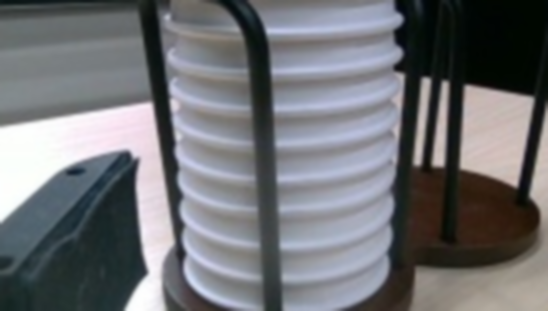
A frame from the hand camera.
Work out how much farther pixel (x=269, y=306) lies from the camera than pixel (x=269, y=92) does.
3.2 cm
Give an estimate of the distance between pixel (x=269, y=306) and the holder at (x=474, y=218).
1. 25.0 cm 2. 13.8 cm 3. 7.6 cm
2
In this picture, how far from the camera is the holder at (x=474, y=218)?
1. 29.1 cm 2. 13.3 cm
1
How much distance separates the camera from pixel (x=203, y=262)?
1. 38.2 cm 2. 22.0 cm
2
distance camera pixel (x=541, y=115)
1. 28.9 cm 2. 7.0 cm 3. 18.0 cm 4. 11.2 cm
1
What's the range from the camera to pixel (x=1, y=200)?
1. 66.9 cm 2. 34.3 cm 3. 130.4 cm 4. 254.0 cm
2
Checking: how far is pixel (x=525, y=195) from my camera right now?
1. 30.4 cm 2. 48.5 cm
1
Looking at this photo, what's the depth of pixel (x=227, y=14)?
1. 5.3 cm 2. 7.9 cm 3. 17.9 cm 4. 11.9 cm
3
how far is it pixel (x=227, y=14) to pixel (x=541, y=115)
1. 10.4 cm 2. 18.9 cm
2
